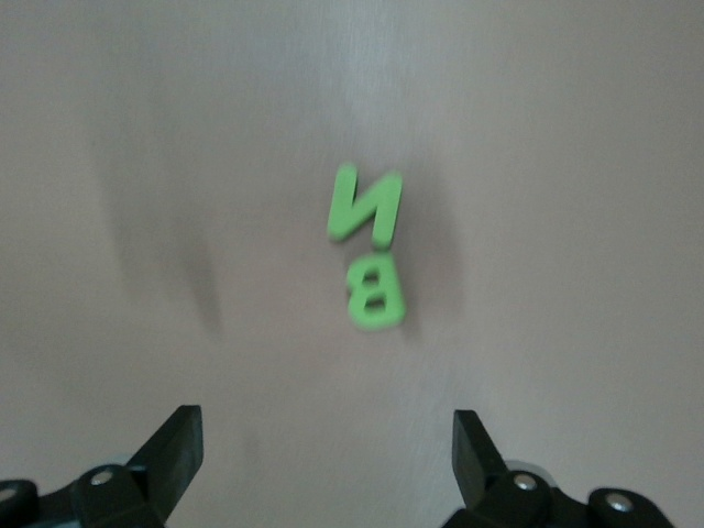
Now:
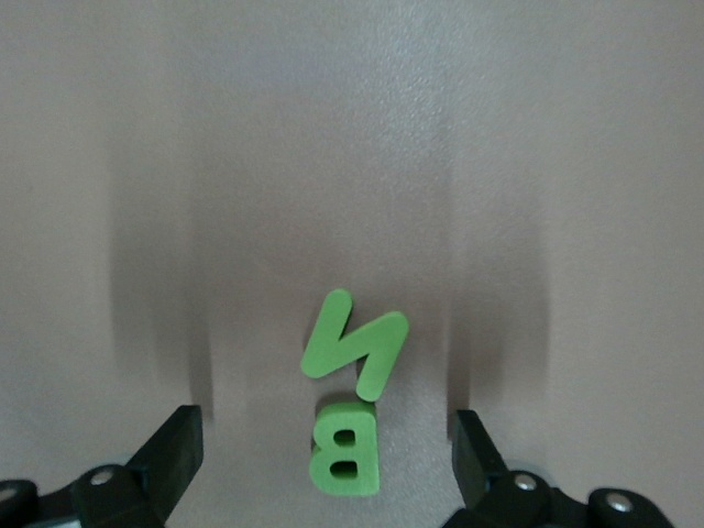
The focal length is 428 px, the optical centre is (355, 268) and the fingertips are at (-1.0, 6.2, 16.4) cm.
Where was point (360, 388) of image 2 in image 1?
[375, 234]
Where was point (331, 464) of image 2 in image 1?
[365, 304]
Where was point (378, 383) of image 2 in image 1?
[389, 226]
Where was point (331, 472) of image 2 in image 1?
[366, 311]
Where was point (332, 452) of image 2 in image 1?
[364, 292]
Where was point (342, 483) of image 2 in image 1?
[376, 318]
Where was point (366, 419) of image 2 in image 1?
[385, 259]
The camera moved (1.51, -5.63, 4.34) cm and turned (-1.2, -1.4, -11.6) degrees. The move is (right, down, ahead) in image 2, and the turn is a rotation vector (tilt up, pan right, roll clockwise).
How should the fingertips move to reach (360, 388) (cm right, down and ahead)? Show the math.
Match in image 1: (375, 234)
Lens distortion: small
Without the rotation = (375, 234) rotated by (1.2, 1.4, 11.6) degrees = (393, 231)
Parallax in y = 231 - 388 = -157 px
Pixels from centre = 231 - 268 = -37 px
Depth = (focal length * move down - pixels from centre * move ahead) / parallax = (428 * (-5.63) - (-37) * 4.34) / (-157) = (-2409.64 - (-160.58)) / (-157) = -2249.06 / (-157) = 14.3 cm
Right of the camera = (x - centre x) * depth / focal length = (360 - 355) * 14.3 / 428 = 0.2 cm
Down from the camera = (y - centre y) * depth / focal length = (388 - 268) * 14.3 / 428 = 4.0 cm
Offset = (right, down, depth) - fingertips = (0.2, 4.0, 14.3) - (-1.0, 6.2, 16.4) = (1.2, -2.2, -2.1) cm
Between the fingers? no
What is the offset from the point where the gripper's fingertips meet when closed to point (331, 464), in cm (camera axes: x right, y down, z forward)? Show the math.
Match in image 1: (365, 304)
Lens distortion: small
Without the rotation = (365, 304) rotated by (1.2, 1.4, 11.6) degrees = (369, 297)
Parallax in y = 297 - 464 = -167 px
Pixels from centre = 297 - 268 = 29 px
Depth = (focal length * move down - pixels from centre * move ahead) / parallax = (428 * (-5.63) - 29 * 4.34) / (-167) = (-2409.64 - 125.86) / (-167) = -2535.5 / (-167) = 15.2 cm
Right of the camera = (x - centre x) * depth / focal length = (331 - 355) * 15.2 / 428 = -0.9 cm
Down from the camera = (y - centre y) * depth / focal length = (464 - 268) * 15.2 / 428 = 7.0 cm
Offset = (right, down, depth) - fingertips = (-0.9, 7.0, 15.2) - (-1.0, 6.2, 16.4) = (0.1, 0.8, -1.2) cm
Between the fingers? yes
